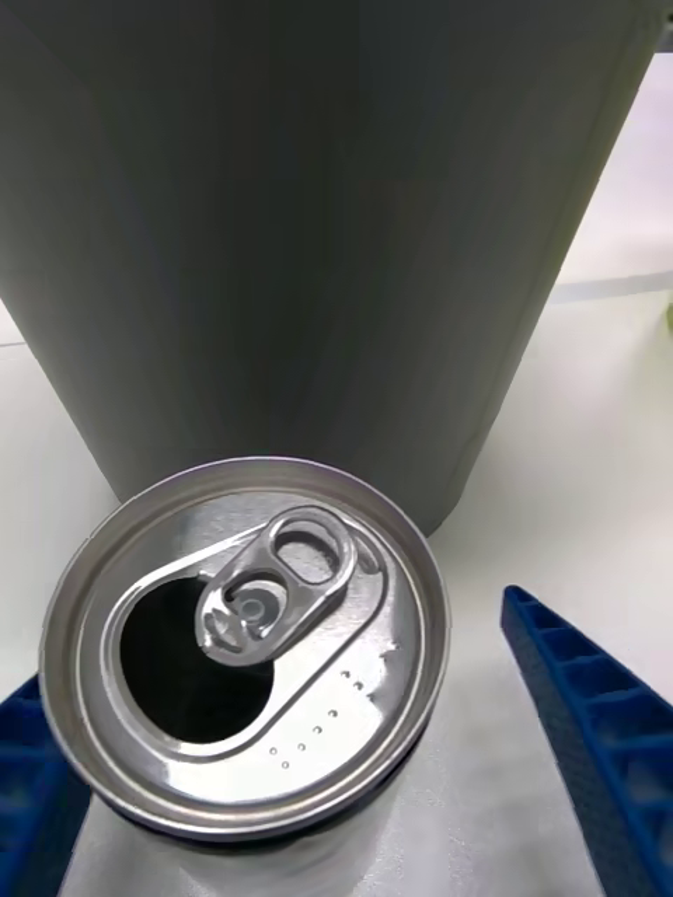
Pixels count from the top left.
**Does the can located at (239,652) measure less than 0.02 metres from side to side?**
No

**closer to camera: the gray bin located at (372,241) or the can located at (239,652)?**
The can

